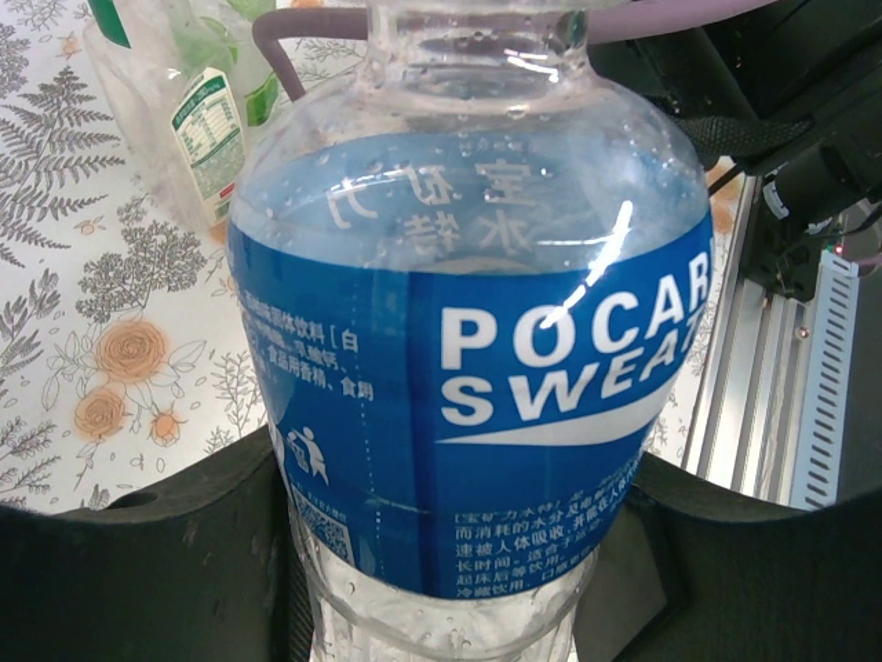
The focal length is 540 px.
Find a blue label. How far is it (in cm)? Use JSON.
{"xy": [460, 419], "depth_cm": 5.6}
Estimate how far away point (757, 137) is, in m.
0.173
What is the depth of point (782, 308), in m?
0.468
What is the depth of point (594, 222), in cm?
5.6
